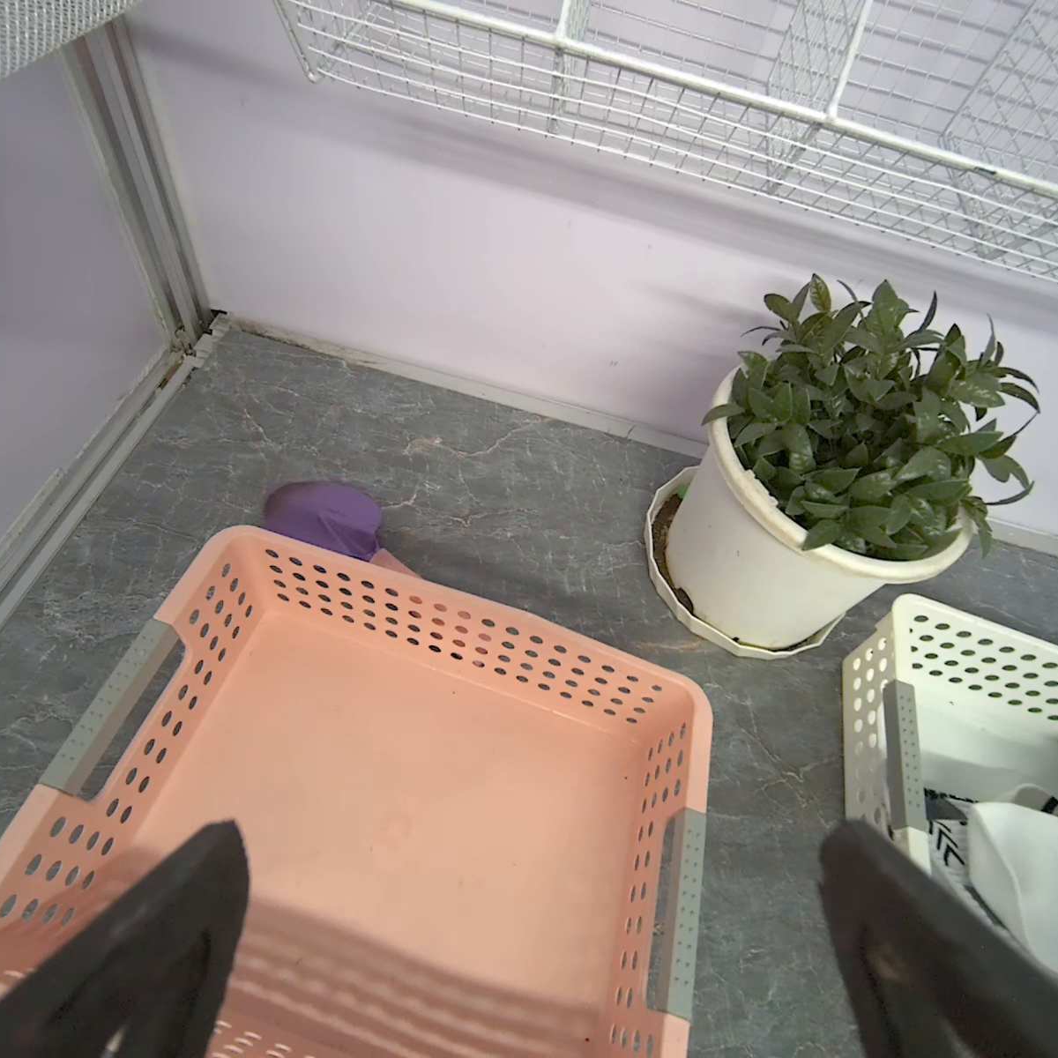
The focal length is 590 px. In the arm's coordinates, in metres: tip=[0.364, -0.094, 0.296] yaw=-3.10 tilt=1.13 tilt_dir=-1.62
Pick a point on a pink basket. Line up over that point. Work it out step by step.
Pink basket: pixel (452, 765)
Where the gripper would land: (426, 960)
Error right in the picture ≈ 0.007 m
Error up in the picture ≈ 0.093 m
Picture right, in the arm's axes = (cos(yaw), sin(yaw)) = (cos(-3.10), sin(-3.10)) = (-0.999, -0.042)
Picture up, in the arm's axes = (-sin(yaw), cos(yaw)) = (0.042, -0.999)
Move = error right · picture right + error up · picture up = 0.007 · (-0.999, -0.042) + 0.093 · (0.042, -0.999) = (-0.003, -0.093) m
New position = tip + move = (0.364, -0.094) + (-0.003, -0.093) = (0.361, -0.187) m
Distance to move = √((-0.003)² + (-0.093)²) = 0.093 m
Lined up before the move (within 0.02 m)? 0.093 ≥ 0.02, so no
